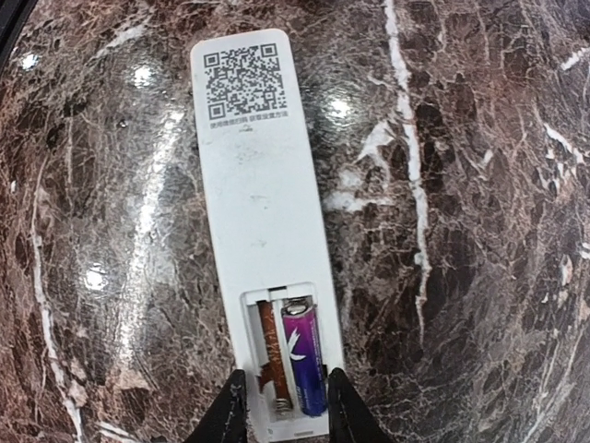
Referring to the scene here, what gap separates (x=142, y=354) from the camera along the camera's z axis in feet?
0.375

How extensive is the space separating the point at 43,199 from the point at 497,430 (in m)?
0.258

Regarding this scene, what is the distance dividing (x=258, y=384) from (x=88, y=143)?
118mm

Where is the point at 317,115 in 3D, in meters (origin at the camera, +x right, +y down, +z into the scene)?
(0.012, -0.042, 0.120)

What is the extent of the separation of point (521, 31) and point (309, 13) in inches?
5.10

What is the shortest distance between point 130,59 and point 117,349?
127 mm

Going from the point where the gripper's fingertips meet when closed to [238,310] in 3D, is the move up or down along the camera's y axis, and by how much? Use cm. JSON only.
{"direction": "up", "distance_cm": 2.4}

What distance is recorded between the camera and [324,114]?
0.393 ft

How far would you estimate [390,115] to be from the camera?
0.121m

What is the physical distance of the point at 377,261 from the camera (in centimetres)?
11.9

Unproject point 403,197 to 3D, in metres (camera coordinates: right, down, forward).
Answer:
(0.047, -0.010, 0.120)

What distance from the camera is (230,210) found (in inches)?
3.79

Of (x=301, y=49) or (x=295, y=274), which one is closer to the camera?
(x=295, y=274)

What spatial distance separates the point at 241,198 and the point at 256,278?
25mm

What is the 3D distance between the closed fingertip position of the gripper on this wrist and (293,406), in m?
0.014

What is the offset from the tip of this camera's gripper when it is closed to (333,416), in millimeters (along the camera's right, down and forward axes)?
(13, 5, -14)

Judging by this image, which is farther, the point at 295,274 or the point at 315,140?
the point at 315,140

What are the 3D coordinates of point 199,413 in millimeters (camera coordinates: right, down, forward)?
(-37, 81, 115)

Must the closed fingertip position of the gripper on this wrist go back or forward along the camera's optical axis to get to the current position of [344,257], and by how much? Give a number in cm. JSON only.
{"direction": "forward", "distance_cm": 2.5}

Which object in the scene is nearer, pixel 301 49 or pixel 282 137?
pixel 282 137

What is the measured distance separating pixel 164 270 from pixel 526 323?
17.2 centimetres

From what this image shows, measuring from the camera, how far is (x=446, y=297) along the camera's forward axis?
0.394ft

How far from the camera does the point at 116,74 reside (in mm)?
116

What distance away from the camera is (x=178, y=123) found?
0.117m

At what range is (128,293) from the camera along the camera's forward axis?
0.377 ft
